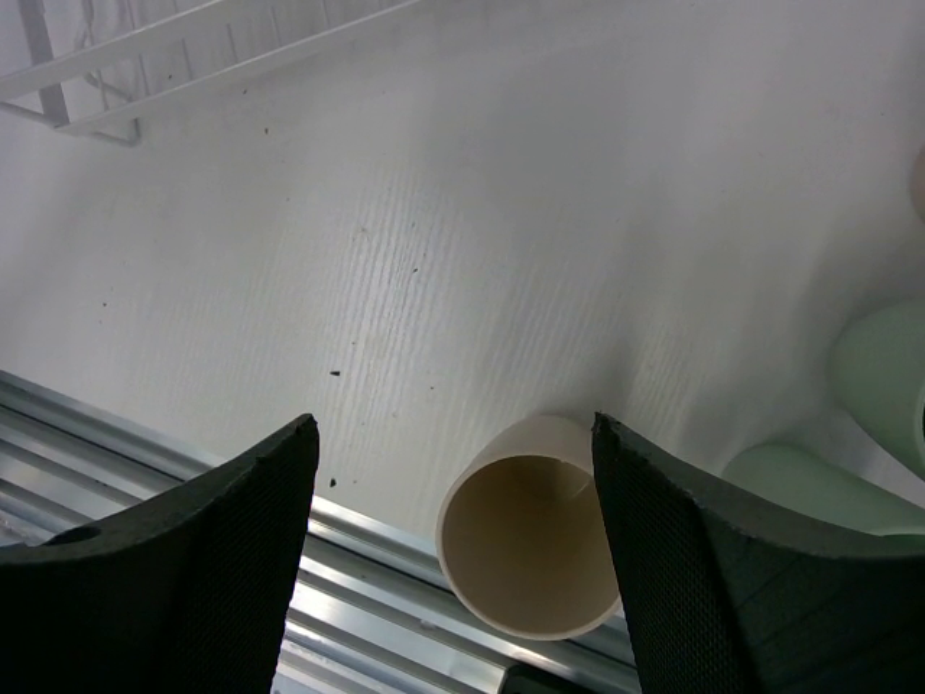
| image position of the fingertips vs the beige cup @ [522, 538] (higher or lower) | higher |
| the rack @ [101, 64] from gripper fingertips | 226 mm |
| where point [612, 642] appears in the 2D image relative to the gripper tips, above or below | below |
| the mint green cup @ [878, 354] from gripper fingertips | 185 mm |
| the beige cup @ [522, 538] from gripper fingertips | 147 mm |
